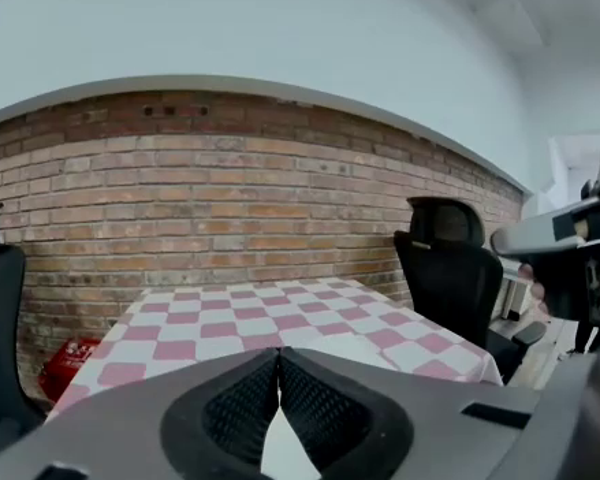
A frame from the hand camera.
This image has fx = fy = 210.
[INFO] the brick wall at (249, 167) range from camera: 26.7 in
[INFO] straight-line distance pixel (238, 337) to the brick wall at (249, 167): 21.2 in
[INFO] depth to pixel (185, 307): 20.1 in
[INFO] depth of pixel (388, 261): 38.1 in
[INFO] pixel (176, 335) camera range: 14.8 in
